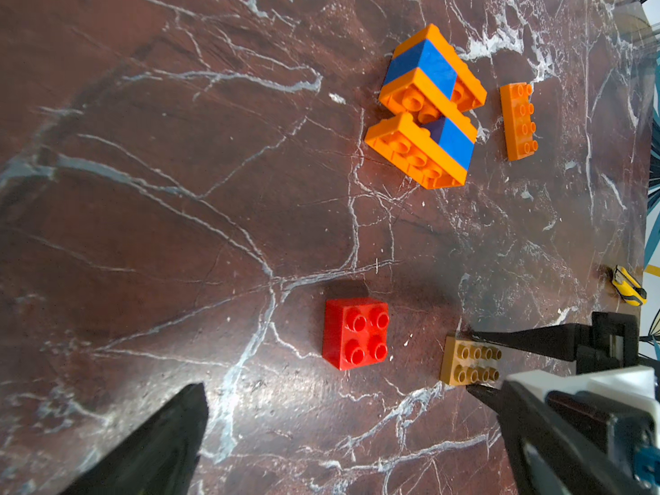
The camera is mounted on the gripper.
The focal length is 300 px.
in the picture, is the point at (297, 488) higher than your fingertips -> No.
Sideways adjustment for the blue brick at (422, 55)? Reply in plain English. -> Roughly 42 mm to the right for the blue brick at (422, 55).
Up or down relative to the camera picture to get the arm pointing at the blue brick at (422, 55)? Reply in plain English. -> Up, toward the blue brick at (422, 55).
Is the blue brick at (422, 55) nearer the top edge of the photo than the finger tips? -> Yes.
